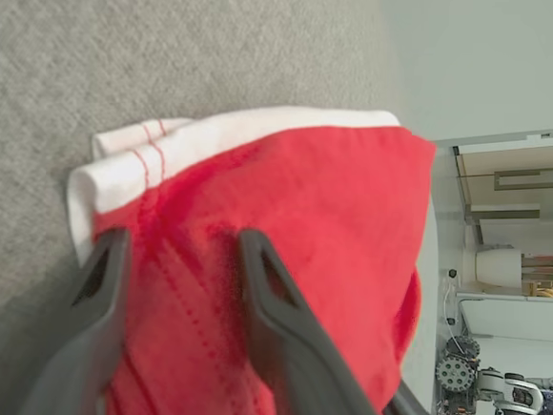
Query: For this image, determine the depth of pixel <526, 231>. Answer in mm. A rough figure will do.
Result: 3804 millimetres
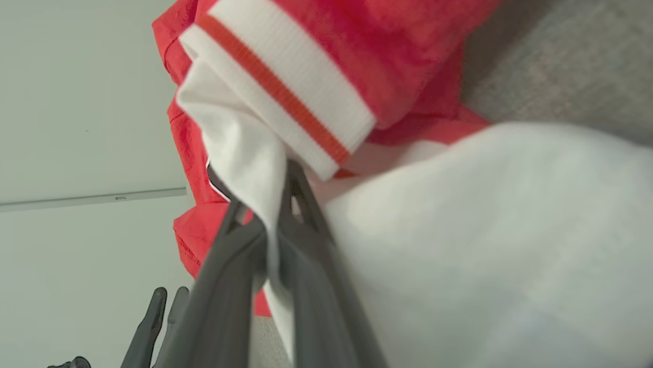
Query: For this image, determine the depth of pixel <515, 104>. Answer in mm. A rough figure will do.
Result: 96 millimetres
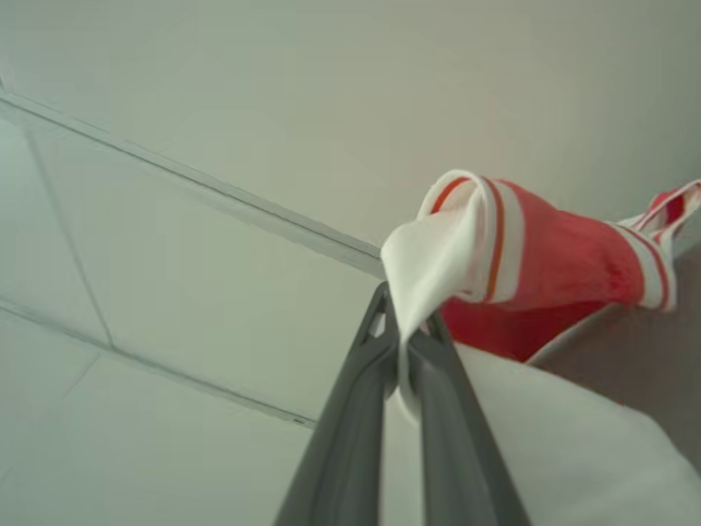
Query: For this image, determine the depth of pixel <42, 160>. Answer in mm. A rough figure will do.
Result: 584 millimetres
